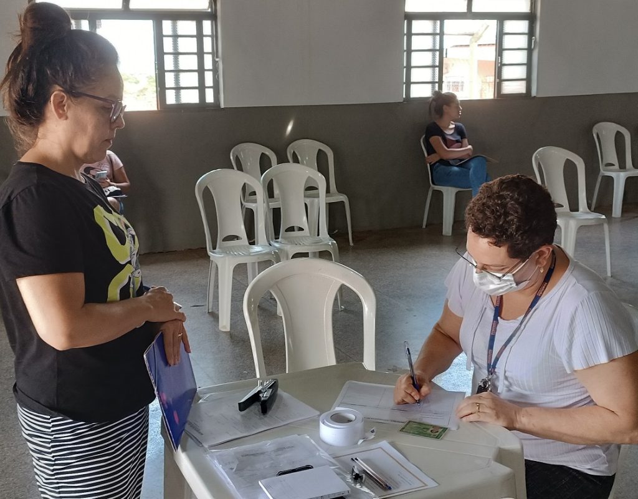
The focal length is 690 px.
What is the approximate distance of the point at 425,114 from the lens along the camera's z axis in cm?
693

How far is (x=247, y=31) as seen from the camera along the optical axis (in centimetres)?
603

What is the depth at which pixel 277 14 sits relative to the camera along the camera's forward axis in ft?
20.0

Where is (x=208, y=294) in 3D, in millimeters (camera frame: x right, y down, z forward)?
(-739, 298, 4578)

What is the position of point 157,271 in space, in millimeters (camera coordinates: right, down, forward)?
(-1286, 172, 5469)

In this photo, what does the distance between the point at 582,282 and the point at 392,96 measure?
5.32 meters

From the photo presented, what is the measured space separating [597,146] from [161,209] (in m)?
4.86

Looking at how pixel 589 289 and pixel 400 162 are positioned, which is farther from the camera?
pixel 400 162

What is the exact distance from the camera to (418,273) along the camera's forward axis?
530cm

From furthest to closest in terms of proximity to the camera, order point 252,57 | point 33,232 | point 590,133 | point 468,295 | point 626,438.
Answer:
1. point 590,133
2. point 252,57
3. point 468,295
4. point 626,438
5. point 33,232

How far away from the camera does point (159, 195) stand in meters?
6.02

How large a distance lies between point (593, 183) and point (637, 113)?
0.96 metres

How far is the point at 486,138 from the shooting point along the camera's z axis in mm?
7234

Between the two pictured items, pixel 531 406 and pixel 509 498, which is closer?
pixel 509 498

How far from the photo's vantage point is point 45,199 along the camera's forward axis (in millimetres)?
1307

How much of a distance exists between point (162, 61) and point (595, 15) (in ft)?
15.3

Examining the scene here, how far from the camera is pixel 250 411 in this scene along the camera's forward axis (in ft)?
5.32

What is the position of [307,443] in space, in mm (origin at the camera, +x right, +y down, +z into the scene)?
(-25, 414, 1463)

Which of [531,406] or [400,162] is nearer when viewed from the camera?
[531,406]

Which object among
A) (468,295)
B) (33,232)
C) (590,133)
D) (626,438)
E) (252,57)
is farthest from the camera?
(590,133)

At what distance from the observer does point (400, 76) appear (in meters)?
6.71

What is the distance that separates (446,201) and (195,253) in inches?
98.4

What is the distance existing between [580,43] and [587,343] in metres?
6.67
